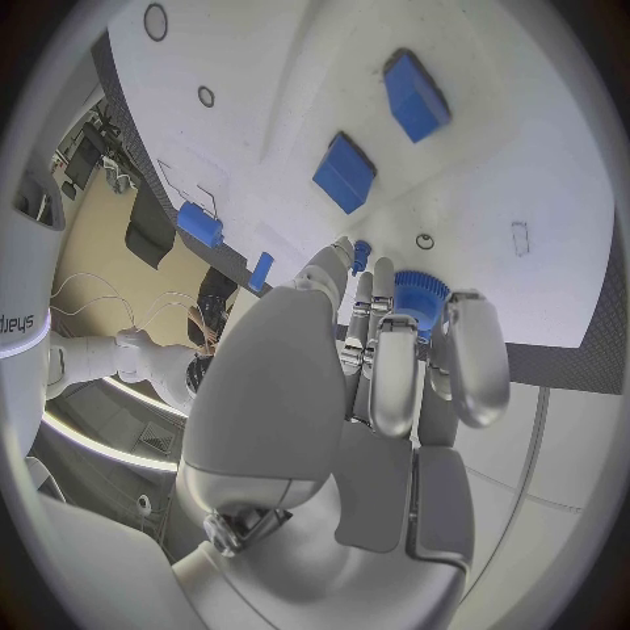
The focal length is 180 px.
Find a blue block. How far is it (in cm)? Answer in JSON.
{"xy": [344, 173], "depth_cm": 5.9}
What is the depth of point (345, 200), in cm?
6.7
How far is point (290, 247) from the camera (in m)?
0.175
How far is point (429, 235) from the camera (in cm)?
8.4
